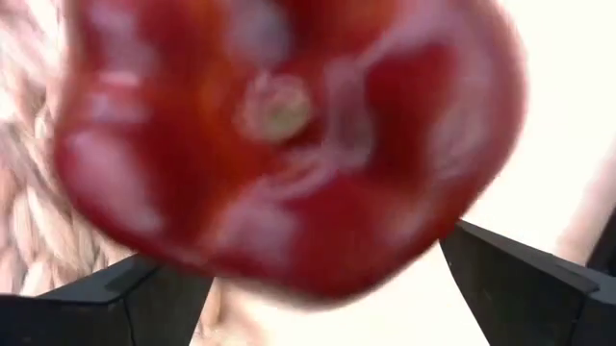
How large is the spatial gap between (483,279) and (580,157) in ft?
0.253

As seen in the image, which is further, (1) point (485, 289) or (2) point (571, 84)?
(2) point (571, 84)

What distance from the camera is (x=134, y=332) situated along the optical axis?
2.39 inches

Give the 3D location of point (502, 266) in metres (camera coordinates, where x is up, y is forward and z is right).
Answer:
(-0.023, 0.078, 0.050)

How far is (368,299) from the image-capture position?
130 mm

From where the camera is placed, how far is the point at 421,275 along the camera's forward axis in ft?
0.425

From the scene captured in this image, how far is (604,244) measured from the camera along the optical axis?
0.402 feet

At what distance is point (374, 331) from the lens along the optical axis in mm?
133

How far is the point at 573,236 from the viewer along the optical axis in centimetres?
12.6

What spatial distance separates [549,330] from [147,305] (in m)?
0.085

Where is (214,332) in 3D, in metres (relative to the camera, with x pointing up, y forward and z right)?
(-0.065, 0.129, -0.038)

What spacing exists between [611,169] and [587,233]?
0.088ft

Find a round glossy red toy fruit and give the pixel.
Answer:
(290, 144)

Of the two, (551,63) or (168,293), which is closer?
(168,293)

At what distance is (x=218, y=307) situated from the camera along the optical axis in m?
0.127

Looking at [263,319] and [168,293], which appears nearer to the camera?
[168,293]

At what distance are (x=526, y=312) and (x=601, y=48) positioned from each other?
0.106m

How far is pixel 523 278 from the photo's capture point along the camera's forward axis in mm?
72
